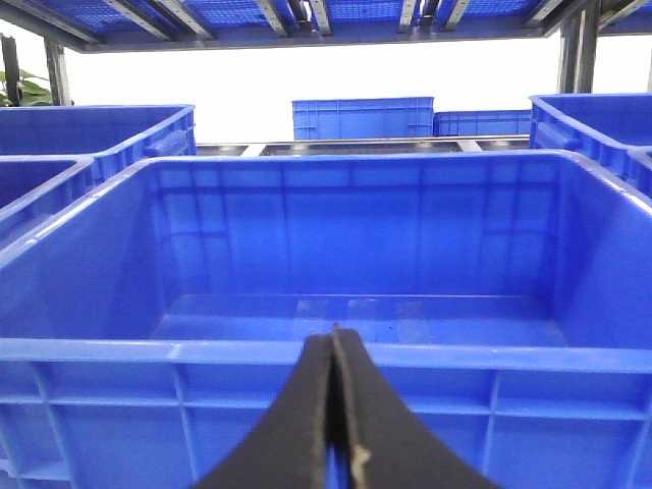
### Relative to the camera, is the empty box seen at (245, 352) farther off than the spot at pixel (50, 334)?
No.

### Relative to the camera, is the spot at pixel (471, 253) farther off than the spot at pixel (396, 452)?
Yes.

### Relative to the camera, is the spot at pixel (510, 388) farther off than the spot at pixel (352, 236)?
No.

